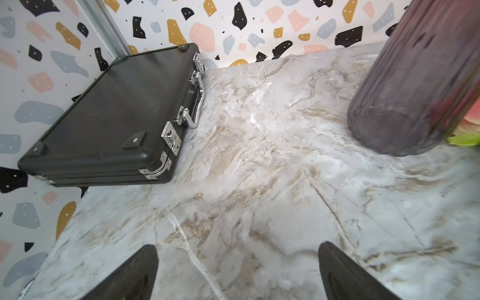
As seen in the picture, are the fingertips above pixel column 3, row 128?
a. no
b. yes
a. no
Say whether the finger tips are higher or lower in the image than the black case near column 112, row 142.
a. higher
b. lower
b. lower
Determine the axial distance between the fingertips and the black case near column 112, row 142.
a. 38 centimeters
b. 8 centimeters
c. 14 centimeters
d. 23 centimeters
c. 14 centimeters
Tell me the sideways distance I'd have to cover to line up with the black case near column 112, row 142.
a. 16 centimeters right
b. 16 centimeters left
b. 16 centimeters left
